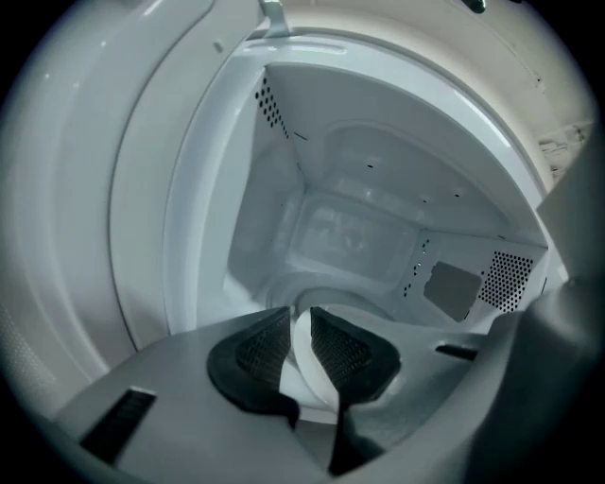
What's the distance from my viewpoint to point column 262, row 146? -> 0.078 m
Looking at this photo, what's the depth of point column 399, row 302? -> 0.270 m
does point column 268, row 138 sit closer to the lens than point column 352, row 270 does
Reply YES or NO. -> YES
